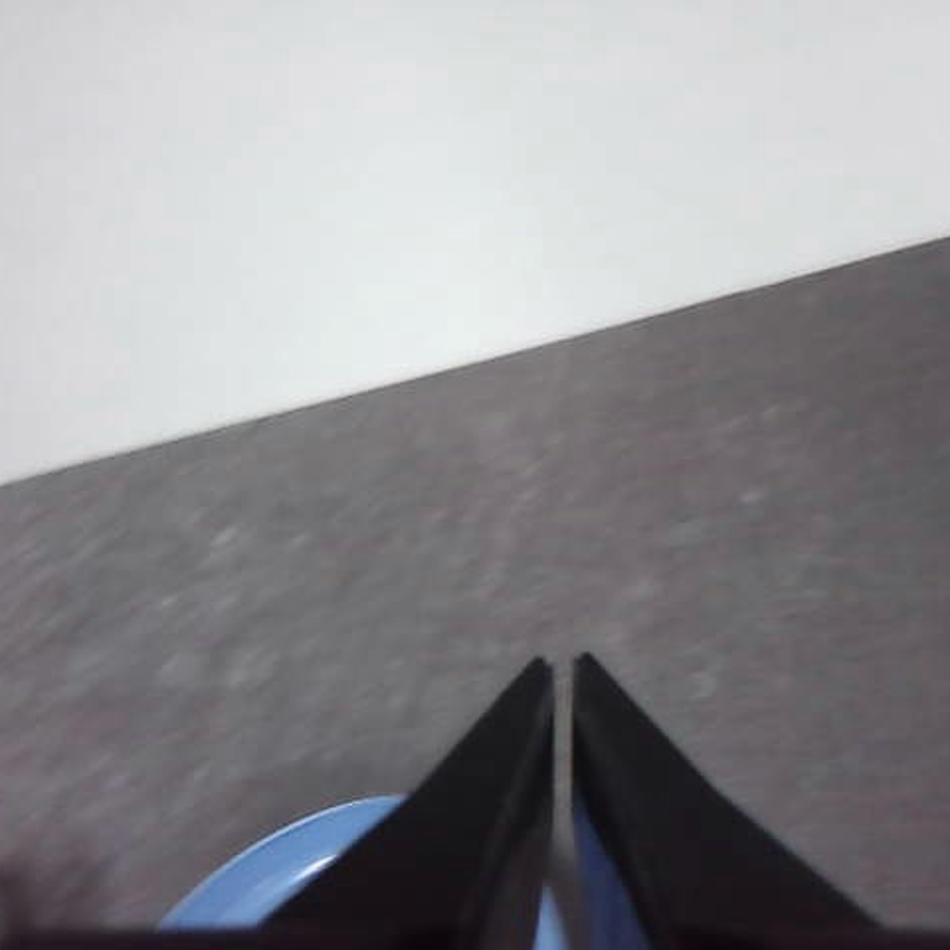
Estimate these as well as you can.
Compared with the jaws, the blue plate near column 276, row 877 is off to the left.
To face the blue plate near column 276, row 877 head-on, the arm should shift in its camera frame down.
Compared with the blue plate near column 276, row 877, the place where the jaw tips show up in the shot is higher.
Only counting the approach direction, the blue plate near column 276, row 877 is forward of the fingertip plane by 7.7 inches.
